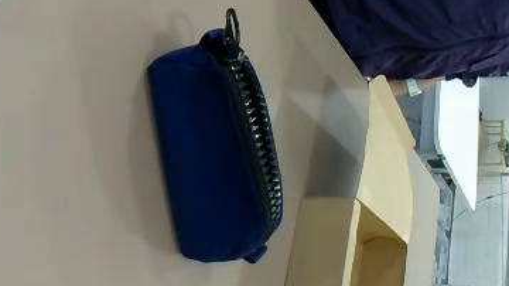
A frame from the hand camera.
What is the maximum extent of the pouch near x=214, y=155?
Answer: ~0.205 m
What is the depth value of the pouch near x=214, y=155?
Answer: ~0.461 m
